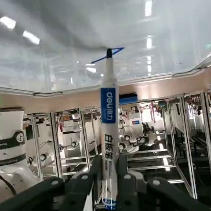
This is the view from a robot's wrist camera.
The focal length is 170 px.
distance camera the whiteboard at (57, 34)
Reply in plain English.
Close to 11.1 cm.

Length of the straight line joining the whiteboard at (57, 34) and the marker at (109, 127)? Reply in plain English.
Around 7.3 cm.

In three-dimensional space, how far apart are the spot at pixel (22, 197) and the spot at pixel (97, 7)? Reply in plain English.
roughly 10.5 cm

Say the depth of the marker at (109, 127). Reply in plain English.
13.2 cm or so.

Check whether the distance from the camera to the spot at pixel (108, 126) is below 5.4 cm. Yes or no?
no

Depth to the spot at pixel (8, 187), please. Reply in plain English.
Its depth is about 64.9 cm.

